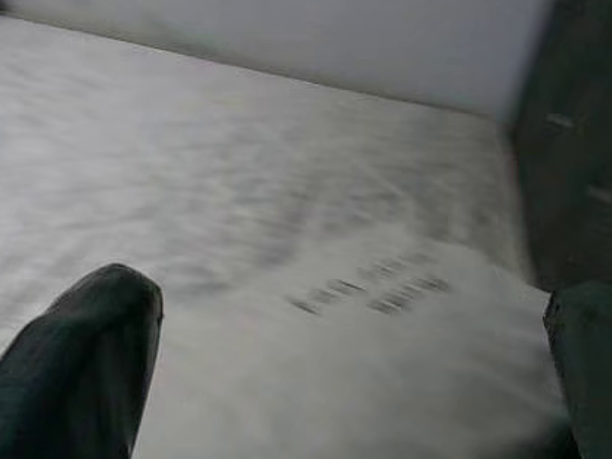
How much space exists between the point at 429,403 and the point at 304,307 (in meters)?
0.12

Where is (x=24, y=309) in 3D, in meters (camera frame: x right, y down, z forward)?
(-0.298, 0.085, 0.630)

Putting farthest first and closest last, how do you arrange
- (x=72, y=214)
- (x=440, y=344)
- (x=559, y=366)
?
(x=72, y=214) → (x=440, y=344) → (x=559, y=366)

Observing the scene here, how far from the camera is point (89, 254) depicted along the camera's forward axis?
72.4 centimetres

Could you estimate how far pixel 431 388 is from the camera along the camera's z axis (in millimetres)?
388

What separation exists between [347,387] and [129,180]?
1.970 ft

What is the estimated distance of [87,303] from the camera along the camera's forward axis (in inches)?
3.15

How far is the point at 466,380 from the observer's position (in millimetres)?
401

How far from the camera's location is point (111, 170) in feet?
2.96

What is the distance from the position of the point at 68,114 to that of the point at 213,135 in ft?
0.81

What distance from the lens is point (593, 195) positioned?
25.35 inches

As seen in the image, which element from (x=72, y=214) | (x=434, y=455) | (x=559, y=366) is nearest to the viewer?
(x=559, y=366)

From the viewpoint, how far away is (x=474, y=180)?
1026mm

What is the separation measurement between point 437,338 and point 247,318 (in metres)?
0.14

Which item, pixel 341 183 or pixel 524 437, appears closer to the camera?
pixel 524 437

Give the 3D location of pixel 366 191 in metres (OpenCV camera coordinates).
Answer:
(0.095, -0.059, 0.953)

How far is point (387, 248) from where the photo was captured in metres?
0.56

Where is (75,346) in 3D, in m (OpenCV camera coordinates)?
(-0.027, 0.014, 0.070)

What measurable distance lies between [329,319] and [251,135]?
68.6 cm

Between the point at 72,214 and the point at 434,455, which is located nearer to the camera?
the point at 434,455

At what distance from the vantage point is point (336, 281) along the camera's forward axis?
1.595ft

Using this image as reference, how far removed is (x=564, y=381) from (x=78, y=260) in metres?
0.69

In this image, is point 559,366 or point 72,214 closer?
point 559,366
